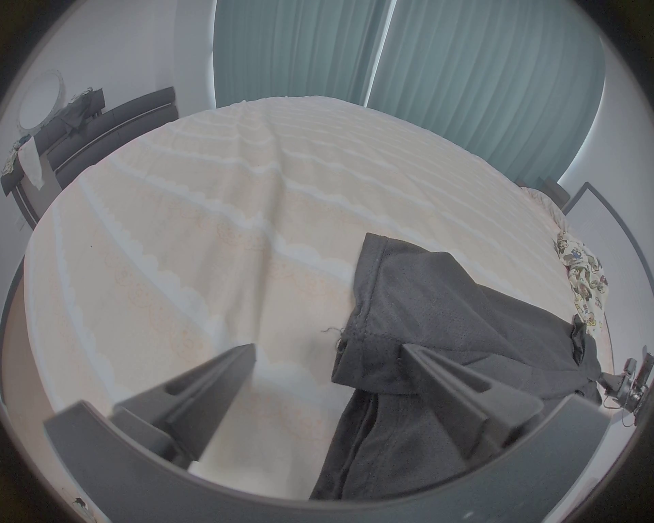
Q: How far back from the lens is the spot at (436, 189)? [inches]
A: 10.0 in
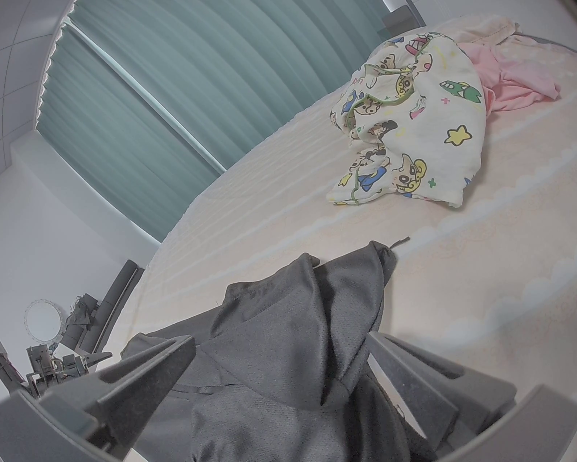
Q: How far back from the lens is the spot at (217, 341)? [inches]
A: 6.1 in
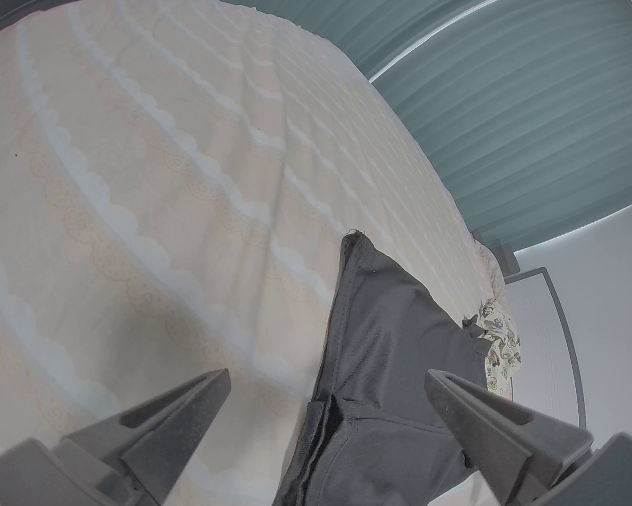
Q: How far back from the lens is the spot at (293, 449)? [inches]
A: 4.2 in
